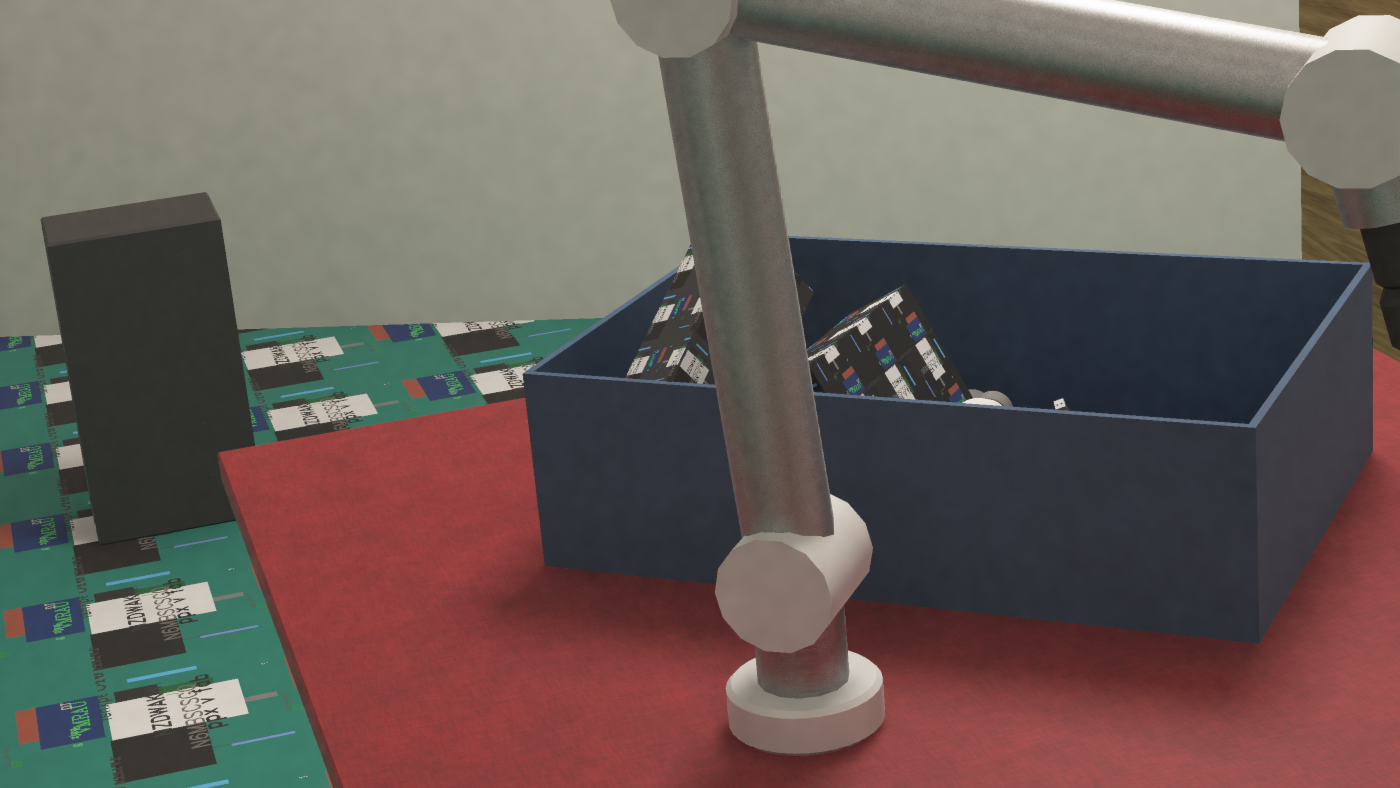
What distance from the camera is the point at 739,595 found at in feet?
5.980

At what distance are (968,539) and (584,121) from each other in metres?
3.164

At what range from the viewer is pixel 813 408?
1.806 meters

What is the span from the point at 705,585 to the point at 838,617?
0.304 metres

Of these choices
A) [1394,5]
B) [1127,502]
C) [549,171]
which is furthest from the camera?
[549,171]

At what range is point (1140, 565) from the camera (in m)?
1.969

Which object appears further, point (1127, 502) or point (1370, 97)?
point (1127, 502)

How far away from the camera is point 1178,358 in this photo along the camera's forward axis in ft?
7.633

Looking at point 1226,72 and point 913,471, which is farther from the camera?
point 913,471

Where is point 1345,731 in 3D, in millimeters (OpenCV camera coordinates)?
(441, 231, 1809)

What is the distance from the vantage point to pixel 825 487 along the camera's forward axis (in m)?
1.822

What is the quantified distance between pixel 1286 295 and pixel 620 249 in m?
2.987

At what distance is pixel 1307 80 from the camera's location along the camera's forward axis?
5.093 feet

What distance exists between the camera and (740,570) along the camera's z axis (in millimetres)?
1816

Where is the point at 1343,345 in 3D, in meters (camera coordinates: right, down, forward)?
(0.522, -0.039, 2.146)

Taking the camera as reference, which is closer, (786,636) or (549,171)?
(786,636)

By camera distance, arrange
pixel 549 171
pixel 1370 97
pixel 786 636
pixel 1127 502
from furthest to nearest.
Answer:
pixel 549 171 → pixel 1127 502 → pixel 786 636 → pixel 1370 97

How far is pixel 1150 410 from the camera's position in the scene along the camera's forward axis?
2355 mm

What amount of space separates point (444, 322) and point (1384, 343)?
2.227 m

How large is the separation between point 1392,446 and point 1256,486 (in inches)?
17.04

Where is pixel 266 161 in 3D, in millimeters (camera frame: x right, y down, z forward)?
(-856, -459, 5230)

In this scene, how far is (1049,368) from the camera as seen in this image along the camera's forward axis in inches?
93.82

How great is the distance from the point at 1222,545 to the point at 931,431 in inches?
9.18
